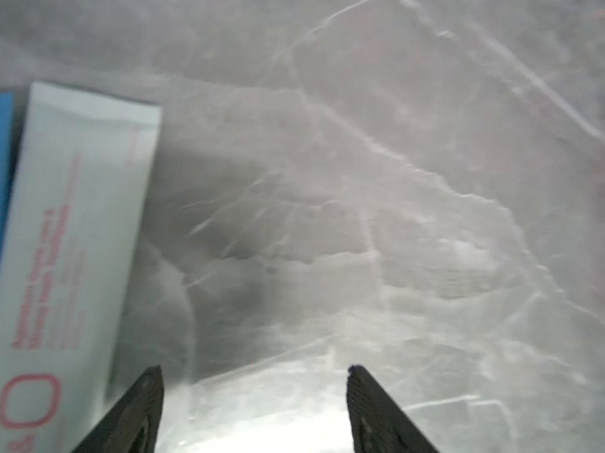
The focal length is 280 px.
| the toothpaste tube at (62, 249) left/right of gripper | Left |
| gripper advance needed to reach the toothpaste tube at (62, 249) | 32mm |
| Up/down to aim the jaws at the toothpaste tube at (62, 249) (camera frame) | Up |
